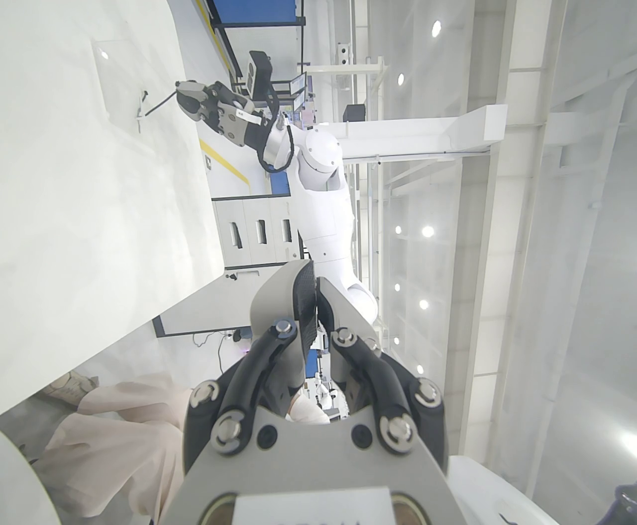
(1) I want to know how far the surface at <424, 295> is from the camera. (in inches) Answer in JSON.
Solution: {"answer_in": 132.9}
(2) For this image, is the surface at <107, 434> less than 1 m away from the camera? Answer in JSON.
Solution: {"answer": true}
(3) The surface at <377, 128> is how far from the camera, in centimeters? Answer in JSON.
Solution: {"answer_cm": 243.7}
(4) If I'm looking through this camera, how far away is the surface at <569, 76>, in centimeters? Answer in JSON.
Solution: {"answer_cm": 197.4}
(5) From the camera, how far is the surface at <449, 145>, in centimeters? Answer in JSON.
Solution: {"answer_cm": 252.0}
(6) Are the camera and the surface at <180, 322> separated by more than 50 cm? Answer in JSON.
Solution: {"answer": true}
